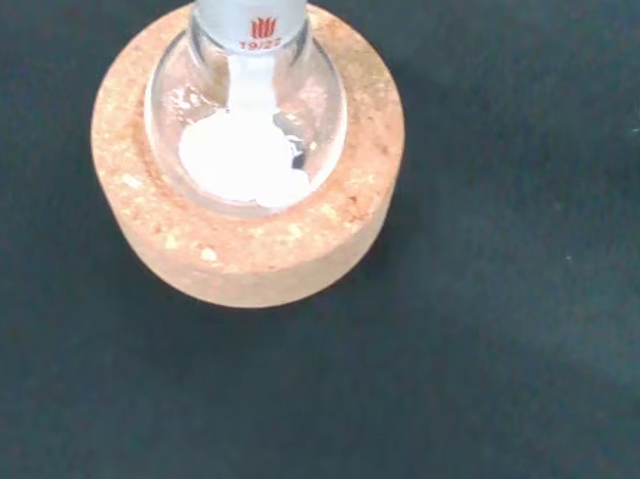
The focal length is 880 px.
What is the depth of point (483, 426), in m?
0.226
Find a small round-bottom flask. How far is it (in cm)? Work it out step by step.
Pixel: (246, 108)
Opposite edges: (147, 88), (343, 88)
Span in the image = 343 - 147 = 196 px
Physical span: about 4.7 cm
Depth = focal length * physical span / span in the image = 880 * 4.7 / 196 = 21.1 cm
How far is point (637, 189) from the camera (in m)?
0.246
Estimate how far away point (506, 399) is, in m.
0.228
